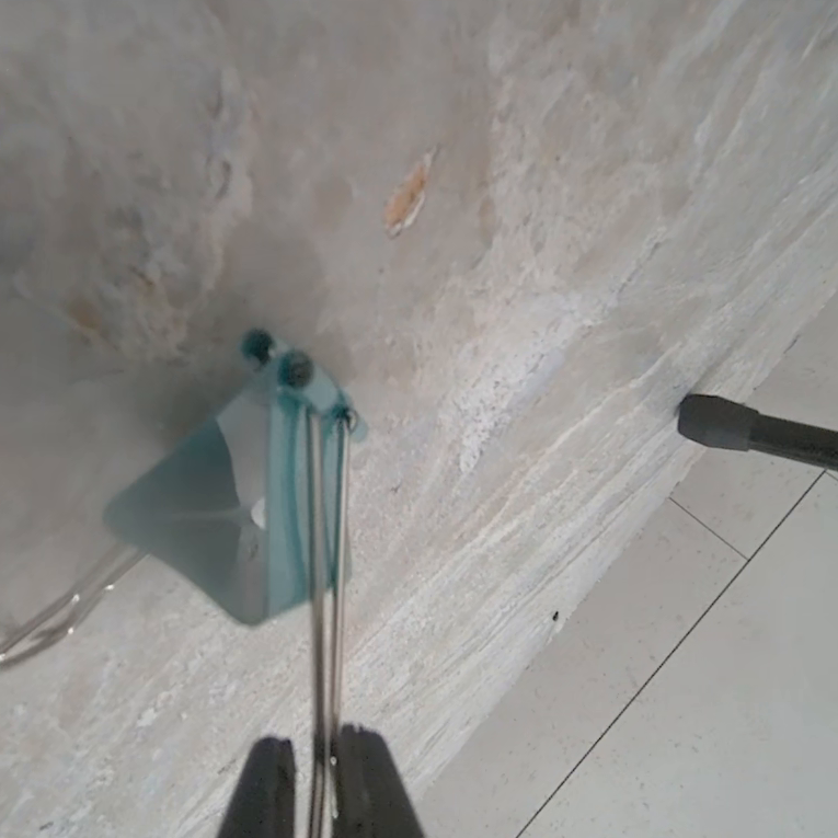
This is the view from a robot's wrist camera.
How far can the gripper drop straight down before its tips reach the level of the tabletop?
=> 39 mm
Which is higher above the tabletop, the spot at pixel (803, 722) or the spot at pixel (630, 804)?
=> The spot at pixel (803, 722)
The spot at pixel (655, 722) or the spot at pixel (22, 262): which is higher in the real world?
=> The spot at pixel (655, 722)
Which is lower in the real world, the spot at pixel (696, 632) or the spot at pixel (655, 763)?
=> The spot at pixel (696, 632)
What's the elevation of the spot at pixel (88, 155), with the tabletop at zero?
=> 0 mm
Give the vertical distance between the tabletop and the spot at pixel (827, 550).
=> 69 mm
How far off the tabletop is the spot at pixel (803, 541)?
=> 58 mm
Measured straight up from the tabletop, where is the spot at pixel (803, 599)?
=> 75 mm
